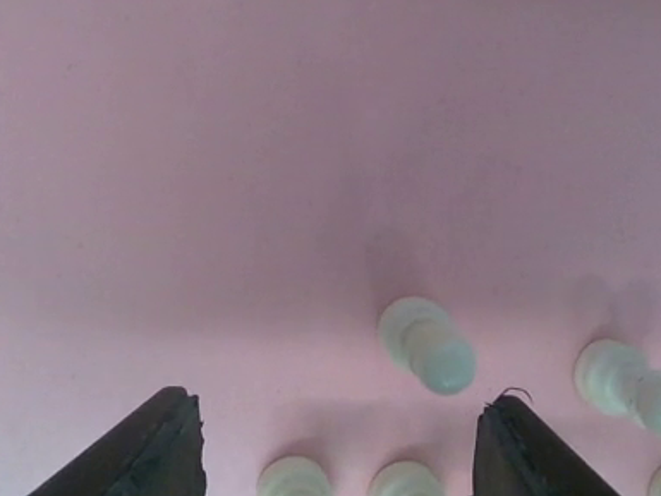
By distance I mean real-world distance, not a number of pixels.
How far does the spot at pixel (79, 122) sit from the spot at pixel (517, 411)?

About 9.9 cm

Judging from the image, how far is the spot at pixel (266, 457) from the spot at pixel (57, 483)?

About 8.2 cm

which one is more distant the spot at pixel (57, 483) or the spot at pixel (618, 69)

The spot at pixel (618, 69)

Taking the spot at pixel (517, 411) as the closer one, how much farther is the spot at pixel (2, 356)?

About 5.1 cm

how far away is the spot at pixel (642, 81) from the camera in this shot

About 14.7 cm

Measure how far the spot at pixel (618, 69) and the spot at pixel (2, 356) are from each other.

About 14.4 cm

